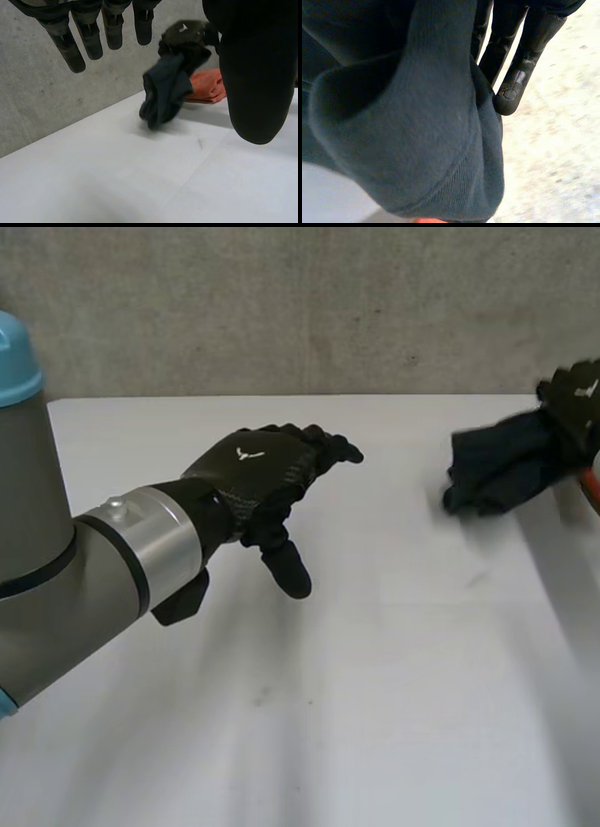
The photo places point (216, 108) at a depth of 56.1 cm.
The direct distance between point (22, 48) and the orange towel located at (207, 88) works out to 60.1 cm.
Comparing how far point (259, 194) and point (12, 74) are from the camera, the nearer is point (259, 194).
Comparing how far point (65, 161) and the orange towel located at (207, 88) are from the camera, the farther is the orange towel located at (207, 88).
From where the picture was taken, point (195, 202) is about 27.4 cm away.
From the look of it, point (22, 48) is 56.7 cm from the camera.
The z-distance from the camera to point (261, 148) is 35.5 cm.
